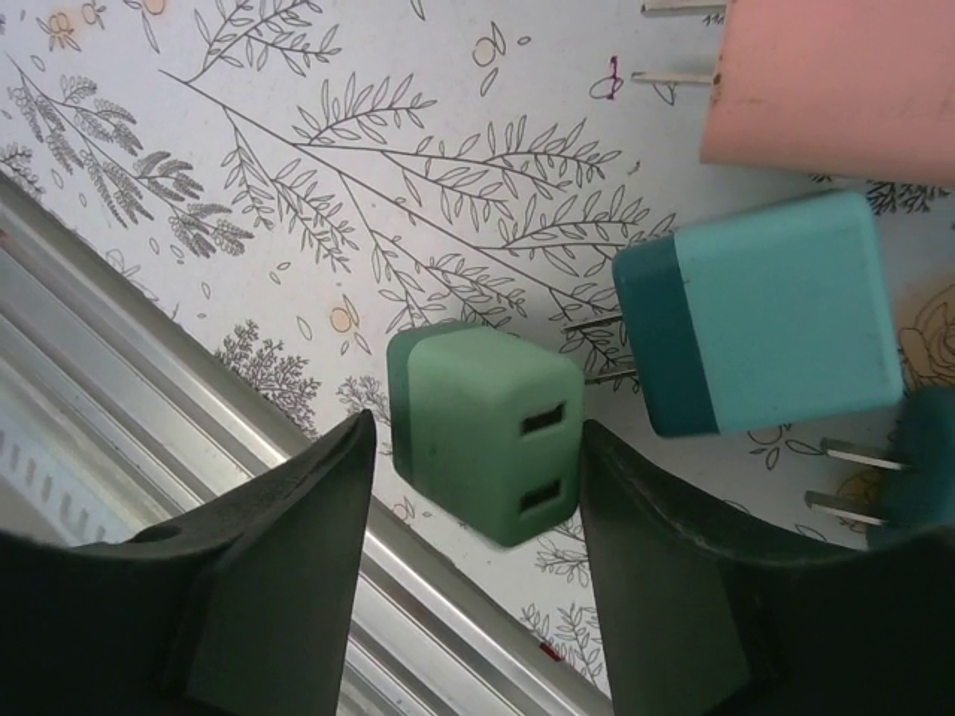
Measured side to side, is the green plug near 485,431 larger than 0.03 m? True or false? true
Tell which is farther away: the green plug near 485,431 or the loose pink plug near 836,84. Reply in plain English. The green plug sits farther back.
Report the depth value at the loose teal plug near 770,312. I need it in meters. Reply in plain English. The camera is 0.105 m from the loose teal plug near 770,312.
